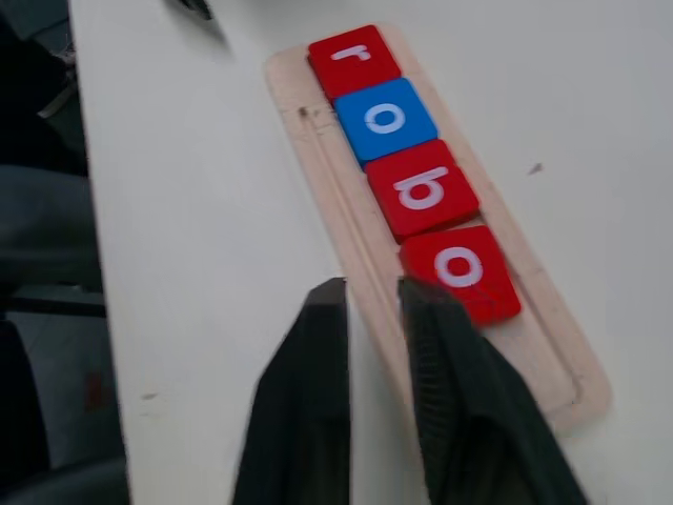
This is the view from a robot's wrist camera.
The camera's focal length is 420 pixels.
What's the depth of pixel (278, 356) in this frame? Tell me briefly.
In camera coordinates, pixel (278, 356) has a depth of 7.1 cm.
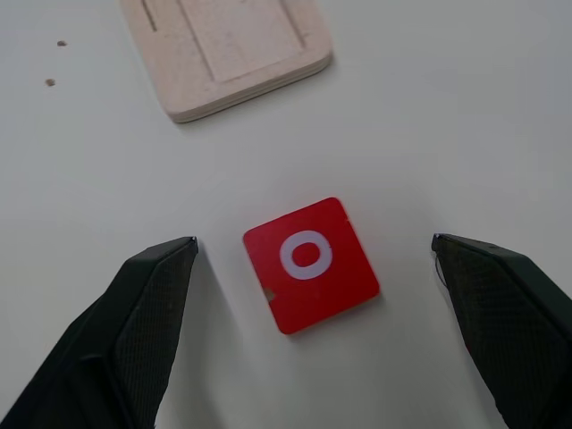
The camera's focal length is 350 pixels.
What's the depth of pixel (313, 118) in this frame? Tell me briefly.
In camera coordinates, pixel (313, 118) has a depth of 11.6 cm.
